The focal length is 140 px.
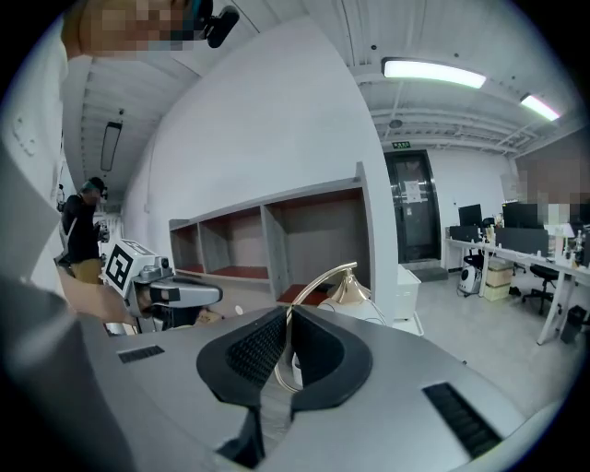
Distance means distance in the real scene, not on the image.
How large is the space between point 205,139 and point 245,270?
78.7 centimetres

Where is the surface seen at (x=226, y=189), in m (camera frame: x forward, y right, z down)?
(0.574, -0.305, -0.207)

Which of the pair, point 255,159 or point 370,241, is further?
point 255,159

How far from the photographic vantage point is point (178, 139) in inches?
30.75

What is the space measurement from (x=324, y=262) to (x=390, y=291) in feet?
0.75

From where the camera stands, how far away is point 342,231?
1.348 feet

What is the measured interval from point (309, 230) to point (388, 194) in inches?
10.60

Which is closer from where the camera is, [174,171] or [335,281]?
[335,281]

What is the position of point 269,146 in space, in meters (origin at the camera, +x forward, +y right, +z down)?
(0.486, -0.096, -0.350)

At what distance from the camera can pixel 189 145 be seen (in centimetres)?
70.6

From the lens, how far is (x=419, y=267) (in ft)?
7.75

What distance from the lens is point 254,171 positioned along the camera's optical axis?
0.51m

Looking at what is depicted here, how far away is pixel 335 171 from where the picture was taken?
0.41 m

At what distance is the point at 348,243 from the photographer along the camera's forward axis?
0.41m

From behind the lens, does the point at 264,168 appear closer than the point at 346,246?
No

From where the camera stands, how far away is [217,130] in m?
0.60

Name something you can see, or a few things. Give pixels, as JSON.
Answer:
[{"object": "lamp", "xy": [355, 288]}]

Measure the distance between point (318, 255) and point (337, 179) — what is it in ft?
0.82
